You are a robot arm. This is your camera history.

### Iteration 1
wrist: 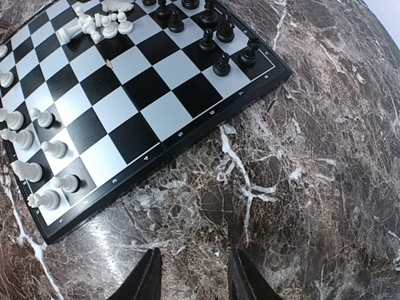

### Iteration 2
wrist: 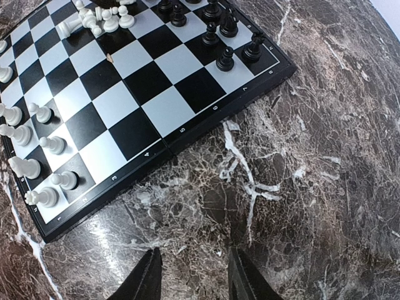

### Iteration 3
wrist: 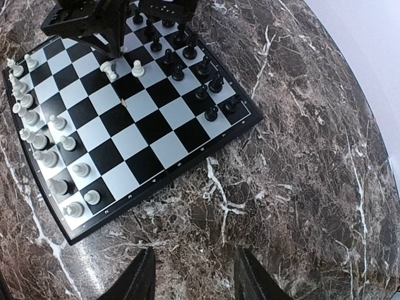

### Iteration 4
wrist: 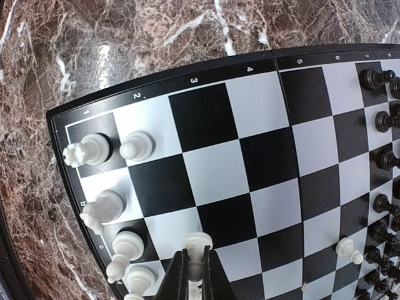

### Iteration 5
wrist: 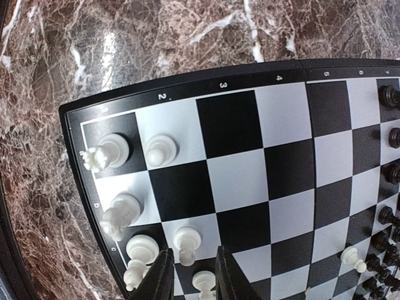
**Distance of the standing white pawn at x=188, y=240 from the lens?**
Roughly 118 mm.

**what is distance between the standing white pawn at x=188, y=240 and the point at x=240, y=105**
Roughly 82 mm.

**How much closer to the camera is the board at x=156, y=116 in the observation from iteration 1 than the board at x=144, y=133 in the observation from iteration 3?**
65 mm.

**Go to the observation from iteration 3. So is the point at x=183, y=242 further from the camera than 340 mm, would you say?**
Nope.

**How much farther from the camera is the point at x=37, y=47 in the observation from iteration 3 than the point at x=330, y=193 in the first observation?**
60 mm.

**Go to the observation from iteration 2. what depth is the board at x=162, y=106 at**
Roughly 167 mm.

